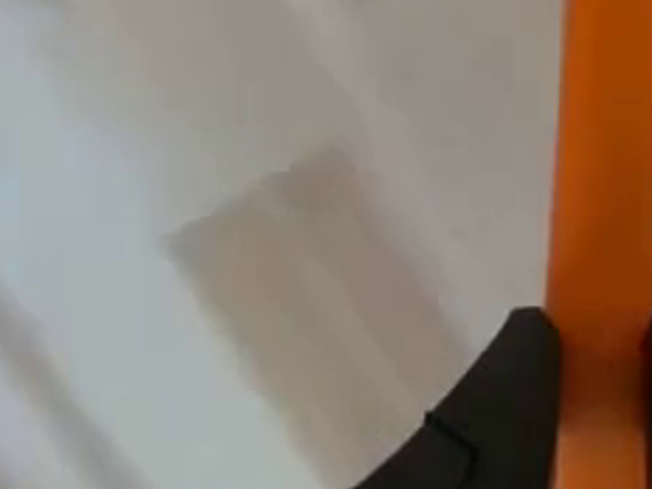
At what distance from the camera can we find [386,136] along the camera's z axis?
0.148m

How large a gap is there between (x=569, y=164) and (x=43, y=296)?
117 millimetres

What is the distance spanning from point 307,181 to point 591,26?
75 mm

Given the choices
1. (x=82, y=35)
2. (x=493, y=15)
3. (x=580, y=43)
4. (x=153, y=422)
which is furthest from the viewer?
(x=153, y=422)

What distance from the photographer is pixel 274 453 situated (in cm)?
18.0

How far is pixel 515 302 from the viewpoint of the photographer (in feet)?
0.501

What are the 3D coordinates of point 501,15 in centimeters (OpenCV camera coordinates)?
(2.7, -3.5, 13.5)

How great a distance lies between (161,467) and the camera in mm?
189

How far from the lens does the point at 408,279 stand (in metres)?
0.157

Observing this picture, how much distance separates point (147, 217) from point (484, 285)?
2.36 inches

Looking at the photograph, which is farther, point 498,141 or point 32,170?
point 32,170

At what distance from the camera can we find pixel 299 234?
0.160 metres

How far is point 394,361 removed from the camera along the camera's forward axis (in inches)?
6.46

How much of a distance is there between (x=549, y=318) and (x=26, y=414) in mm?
127

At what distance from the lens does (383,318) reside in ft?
0.530

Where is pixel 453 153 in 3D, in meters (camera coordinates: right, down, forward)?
(0.021, -0.015, 0.146)

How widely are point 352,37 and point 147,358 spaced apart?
0.074 meters

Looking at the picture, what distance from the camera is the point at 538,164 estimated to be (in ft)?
0.466

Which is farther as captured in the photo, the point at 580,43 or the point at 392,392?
the point at 392,392

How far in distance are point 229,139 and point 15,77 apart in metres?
0.038

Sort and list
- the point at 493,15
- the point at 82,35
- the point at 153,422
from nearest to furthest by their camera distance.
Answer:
1. the point at 493,15
2. the point at 82,35
3. the point at 153,422

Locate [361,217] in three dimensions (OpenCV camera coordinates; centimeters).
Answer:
(0.6, -0.5, 15.5)

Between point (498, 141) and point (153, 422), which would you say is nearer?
point (498, 141)
